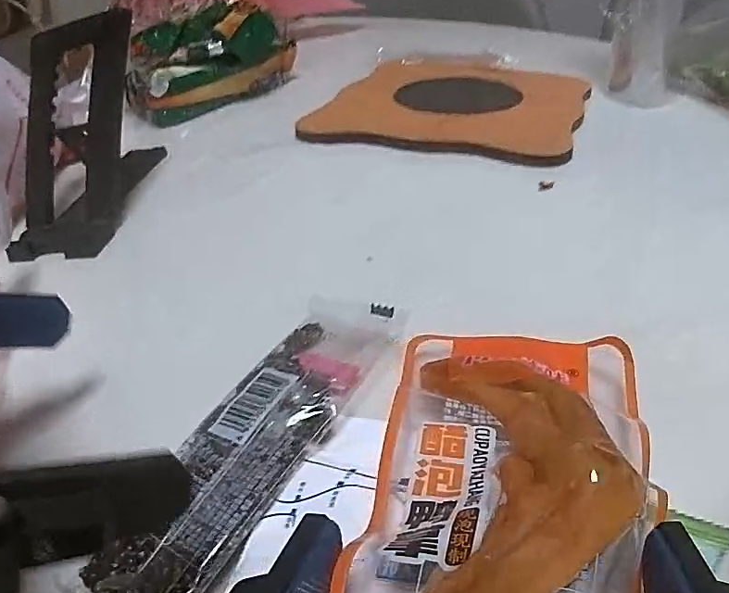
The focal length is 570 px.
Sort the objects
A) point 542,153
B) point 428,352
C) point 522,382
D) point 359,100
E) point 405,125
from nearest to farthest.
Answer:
point 522,382 → point 428,352 → point 542,153 → point 405,125 → point 359,100

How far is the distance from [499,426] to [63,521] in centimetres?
11.1

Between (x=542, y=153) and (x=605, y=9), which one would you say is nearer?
(x=542, y=153)

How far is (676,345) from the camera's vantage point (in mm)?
202

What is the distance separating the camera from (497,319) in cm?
22.3

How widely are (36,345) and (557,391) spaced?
0.178m

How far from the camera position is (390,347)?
0.216 meters

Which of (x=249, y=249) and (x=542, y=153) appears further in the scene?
(x=542, y=153)

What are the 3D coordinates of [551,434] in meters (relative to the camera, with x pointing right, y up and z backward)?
(0.047, -0.035, -0.136)

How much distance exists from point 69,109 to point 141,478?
313mm

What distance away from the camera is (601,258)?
0.820 feet

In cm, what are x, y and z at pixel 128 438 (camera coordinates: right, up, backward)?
(-9.0, -4.9, -19.6)

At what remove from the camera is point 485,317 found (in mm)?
224

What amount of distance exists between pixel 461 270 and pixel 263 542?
5.83 inches

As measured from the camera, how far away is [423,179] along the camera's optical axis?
0.324 metres

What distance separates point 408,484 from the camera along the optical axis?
141 mm

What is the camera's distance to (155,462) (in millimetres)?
113

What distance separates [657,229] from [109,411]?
0.271 metres

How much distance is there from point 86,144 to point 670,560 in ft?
1.161

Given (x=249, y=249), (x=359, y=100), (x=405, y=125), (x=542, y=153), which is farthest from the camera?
(x=359, y=100)

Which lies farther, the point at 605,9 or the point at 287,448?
the point at 605,9

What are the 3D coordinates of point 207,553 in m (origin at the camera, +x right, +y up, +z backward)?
(-0.049, -0.072, -0.150)

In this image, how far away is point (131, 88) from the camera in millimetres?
478
